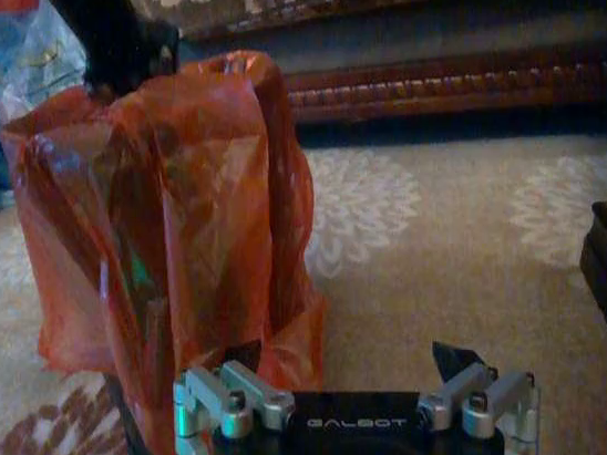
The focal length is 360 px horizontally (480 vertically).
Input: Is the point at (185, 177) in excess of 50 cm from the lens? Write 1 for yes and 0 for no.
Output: 0
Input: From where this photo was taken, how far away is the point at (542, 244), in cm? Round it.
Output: 52 cm
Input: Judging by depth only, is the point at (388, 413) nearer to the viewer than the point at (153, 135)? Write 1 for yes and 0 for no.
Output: 1
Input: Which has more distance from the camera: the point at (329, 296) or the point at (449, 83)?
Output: The point at (449, 83)
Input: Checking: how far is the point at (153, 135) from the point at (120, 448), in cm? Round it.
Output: 29 cm
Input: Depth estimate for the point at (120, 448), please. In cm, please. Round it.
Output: 40 cm
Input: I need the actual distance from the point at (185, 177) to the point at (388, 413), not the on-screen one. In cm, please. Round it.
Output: 18 cm
